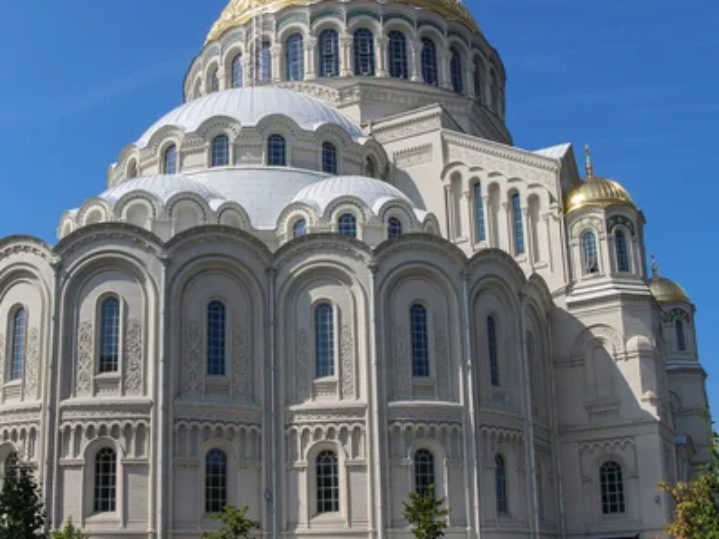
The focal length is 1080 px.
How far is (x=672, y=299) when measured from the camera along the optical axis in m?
57.6

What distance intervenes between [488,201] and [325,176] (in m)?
7.03

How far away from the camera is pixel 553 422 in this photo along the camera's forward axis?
4186 cm

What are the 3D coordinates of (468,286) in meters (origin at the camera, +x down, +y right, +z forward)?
(0.60, 3.79, 38.00)

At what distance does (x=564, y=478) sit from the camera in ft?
137

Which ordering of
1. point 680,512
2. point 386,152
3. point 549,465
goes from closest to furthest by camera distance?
point 680,512
point 549,465
point 386,152

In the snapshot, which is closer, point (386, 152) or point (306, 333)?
point (306, 333)

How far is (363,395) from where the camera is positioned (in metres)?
35.9

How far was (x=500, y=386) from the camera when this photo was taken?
127 ft

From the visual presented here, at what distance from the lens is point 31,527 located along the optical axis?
30885 millimetres

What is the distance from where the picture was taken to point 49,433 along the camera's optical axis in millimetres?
33942

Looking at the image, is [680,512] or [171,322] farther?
[171,322]

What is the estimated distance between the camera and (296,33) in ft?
180

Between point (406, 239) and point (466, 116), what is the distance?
57.1 feet

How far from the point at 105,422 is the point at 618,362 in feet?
64.2

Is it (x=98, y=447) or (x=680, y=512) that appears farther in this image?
(x=98, y=447)

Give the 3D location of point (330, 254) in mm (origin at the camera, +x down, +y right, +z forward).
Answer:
(-530, -997, 37146)

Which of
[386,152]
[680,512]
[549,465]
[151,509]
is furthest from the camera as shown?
[386,152]

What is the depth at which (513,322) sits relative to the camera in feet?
131

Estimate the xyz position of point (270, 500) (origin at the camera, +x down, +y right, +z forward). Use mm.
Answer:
(7453, -2870, 35045)

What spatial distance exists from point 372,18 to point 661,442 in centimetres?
2575

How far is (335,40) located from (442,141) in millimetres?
10137

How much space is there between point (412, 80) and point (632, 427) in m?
21.1
